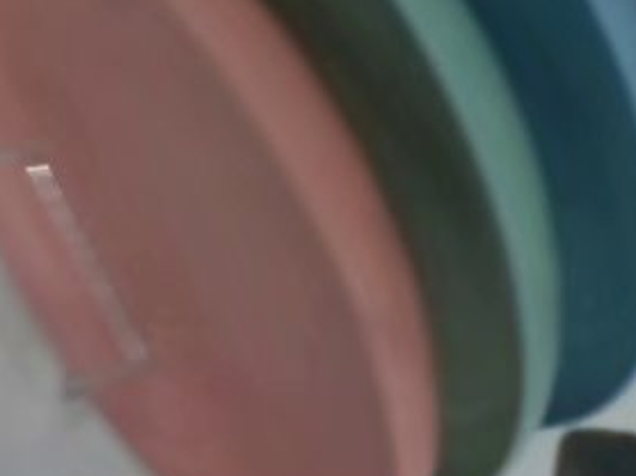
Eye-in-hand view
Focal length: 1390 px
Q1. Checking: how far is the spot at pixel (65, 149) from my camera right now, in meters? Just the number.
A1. 0.370

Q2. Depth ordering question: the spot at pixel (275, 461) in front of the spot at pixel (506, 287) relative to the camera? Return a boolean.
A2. false

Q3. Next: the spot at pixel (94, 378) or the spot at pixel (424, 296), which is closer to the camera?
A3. spot at pixel (424, 296)

